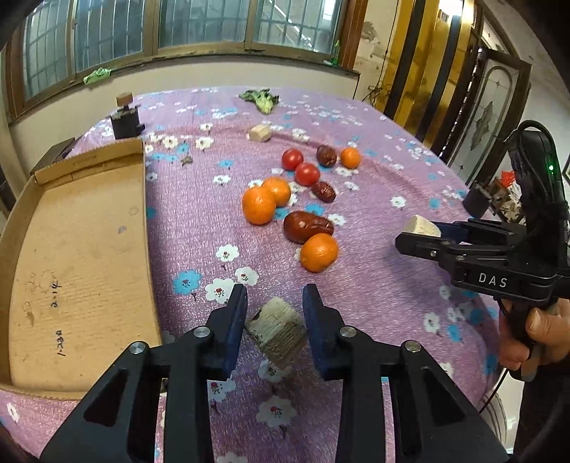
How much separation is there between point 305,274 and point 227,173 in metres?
0.164

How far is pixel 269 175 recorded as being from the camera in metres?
0.278

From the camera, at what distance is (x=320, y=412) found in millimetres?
106

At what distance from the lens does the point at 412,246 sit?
0.152 meters

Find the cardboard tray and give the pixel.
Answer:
(74, 256)

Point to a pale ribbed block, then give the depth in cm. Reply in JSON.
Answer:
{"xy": [277, 332], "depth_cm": 9.5}

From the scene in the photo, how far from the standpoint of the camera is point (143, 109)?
1.472ft

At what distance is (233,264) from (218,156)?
18.6cm

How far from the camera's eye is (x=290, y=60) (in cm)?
105.6

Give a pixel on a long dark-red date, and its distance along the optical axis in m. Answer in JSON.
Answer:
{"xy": [308, 227], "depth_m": 0.191}

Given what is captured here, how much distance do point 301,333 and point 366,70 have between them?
1.724 metres

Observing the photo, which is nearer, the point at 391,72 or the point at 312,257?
the point at 312,257

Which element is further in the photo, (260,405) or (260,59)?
(260,59)

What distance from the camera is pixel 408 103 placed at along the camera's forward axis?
109.5 cm

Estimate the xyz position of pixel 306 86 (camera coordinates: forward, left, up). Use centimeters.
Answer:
(120.6, -21.2, 97.3)

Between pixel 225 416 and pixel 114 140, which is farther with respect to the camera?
pixel 114 140

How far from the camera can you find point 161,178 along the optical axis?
25.1cm

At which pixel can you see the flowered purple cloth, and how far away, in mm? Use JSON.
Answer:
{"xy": [374, 295], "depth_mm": 178}

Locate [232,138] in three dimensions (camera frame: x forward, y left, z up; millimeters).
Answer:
(330, 68, 154)

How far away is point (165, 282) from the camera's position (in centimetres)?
16.2

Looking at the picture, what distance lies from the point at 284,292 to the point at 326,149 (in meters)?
0.229
